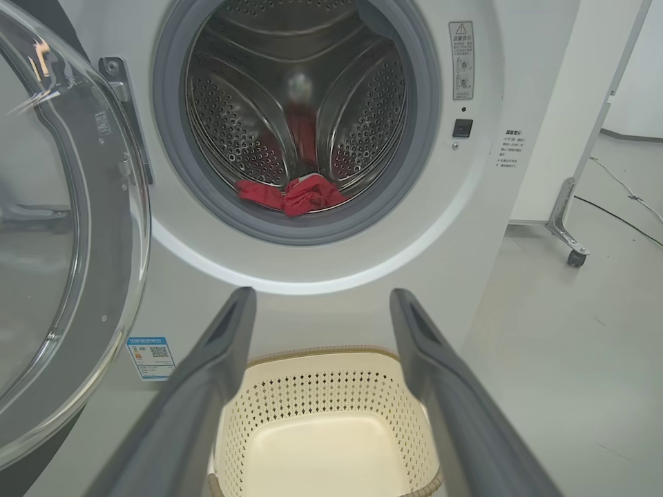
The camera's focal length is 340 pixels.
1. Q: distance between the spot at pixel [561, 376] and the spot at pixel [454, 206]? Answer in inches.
Around 18.3 inches, point to point.
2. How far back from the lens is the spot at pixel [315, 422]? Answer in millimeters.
The camera is 531 millimeters from the spot at pixel [315, 422].
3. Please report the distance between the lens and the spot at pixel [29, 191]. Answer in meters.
0.237 meters, roughly.
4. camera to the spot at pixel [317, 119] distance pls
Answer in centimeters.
68.3 centimeters or so.
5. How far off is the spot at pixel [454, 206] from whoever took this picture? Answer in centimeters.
I'd estimate 43.6 centimeters.
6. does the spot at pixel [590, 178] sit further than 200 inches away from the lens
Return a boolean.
False
